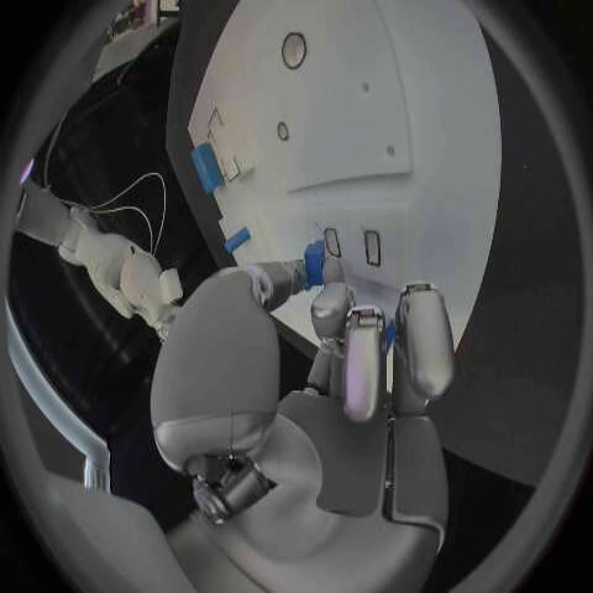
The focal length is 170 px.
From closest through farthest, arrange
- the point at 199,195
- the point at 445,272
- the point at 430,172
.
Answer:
1. the point at 430,172
2. the point at 445,272
3. the point at 199,195

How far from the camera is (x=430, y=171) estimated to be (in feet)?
0.21

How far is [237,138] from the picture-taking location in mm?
139

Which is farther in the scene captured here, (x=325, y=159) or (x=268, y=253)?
(x=268, y=253)

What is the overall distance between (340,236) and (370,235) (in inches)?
1.06

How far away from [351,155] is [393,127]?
30 millimetres

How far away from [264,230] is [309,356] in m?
0.32

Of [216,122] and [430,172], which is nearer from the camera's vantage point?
[430,172]

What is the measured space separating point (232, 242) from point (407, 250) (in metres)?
0.21

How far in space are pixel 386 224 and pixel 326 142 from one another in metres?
0.06

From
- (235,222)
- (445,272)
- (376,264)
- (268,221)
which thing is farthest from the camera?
(235,222)

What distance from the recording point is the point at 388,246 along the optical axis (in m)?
0.10

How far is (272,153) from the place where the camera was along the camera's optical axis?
0.13 meters

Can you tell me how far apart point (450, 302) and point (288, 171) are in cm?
15.4

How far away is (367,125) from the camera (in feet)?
0.23

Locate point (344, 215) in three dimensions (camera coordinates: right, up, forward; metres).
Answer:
(0.033, 0.048, 0.117)

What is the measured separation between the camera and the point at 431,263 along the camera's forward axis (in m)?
0.09

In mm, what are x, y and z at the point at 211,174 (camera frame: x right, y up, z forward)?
(-133, 147, 206)

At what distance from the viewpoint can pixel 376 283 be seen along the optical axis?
0.14m

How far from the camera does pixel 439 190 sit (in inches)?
2.64

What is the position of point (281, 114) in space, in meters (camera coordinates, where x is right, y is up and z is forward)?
(-0.015, 0.111, 0.098)

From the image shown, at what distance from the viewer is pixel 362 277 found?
0.449ft
